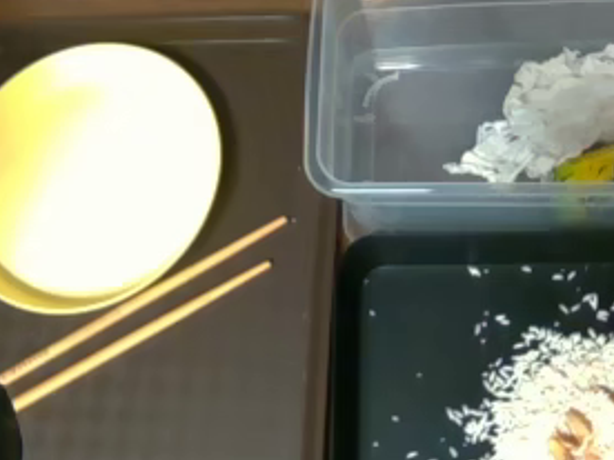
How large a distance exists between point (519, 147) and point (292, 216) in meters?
0.147

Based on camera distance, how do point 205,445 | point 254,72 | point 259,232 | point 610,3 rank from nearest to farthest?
1. point 610,3
2. point 205,445
3. point 259,232
4. point 254,72

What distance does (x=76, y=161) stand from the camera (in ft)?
1.642

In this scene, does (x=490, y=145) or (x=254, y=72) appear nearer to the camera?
(x=490, y=145)

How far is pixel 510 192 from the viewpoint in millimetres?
348

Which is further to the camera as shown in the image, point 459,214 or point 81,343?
point 81,343

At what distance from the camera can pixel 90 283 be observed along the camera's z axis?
18.61 inches

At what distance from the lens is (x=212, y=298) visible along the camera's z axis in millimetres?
456

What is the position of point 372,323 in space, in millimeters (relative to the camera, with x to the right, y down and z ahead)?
(40, 55, 434)

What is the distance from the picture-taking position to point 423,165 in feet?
1.479

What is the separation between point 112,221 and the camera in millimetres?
483

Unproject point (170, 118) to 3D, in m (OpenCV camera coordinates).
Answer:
(-0.091, -0.076, 0.495)

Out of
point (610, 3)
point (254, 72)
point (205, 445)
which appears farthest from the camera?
point (254, 72)

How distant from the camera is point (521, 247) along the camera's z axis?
0.421m

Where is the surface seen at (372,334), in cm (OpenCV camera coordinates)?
(4.0, 6.2, 43.2)

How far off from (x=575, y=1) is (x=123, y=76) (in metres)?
0.303

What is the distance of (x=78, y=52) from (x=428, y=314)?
0.981 ft

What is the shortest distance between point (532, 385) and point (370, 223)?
13.1cm

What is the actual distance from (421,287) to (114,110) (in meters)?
0.244

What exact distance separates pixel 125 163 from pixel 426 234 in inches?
8.21

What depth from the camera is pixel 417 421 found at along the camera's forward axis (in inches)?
16.24

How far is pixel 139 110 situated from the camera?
1.649 feet

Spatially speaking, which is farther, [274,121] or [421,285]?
[274,121]
